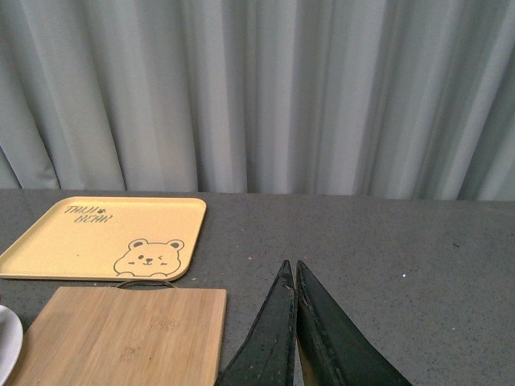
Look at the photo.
- If the arm reached for the image centre instead of the bamboo cutting board near (106, 335), which way would it need to shift to reach the bamboo cutting board near (106, 335), left or right?
- Left.
- If the bamboo cutting board near (106, 335) were slid straight up to the top edge of the photo, would it still be in the left half?
- Yes.
